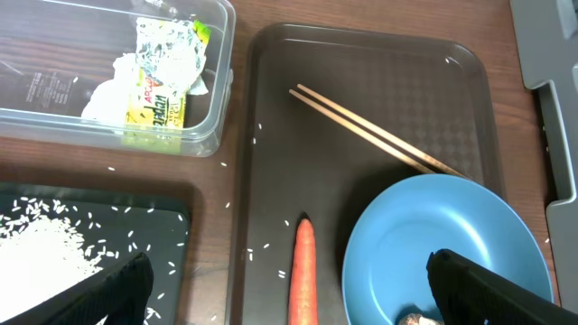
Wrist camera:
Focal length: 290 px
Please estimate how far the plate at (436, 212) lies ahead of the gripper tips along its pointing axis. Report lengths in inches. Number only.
7.4

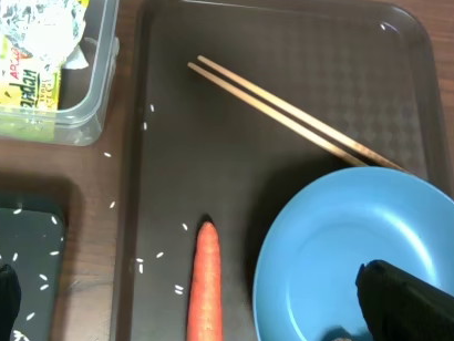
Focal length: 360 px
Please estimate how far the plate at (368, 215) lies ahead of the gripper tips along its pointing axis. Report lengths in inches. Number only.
7.4

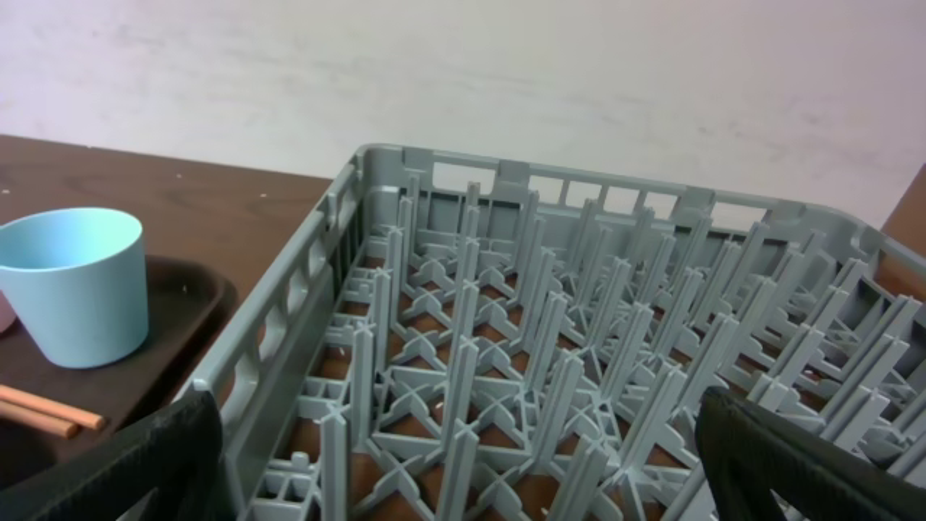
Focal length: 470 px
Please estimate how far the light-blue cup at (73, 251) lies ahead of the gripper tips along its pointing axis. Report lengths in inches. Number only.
8.0

